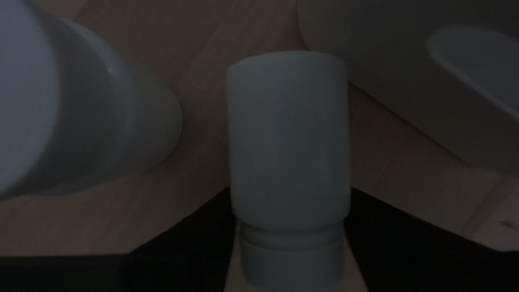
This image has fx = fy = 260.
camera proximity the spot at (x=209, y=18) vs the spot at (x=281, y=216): The spot at (x=281, y=216).
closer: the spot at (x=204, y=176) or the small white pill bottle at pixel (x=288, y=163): The small white pill bottle at pixel (x=288, y=163).
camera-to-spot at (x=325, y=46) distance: 9.1 cm.
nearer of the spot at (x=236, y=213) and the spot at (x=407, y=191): The spot at (x=236, y=213).
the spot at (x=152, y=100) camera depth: 7.5 cm.
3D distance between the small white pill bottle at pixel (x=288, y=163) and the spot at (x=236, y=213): 2.6 cm.
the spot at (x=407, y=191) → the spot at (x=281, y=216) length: 7.1 cm.
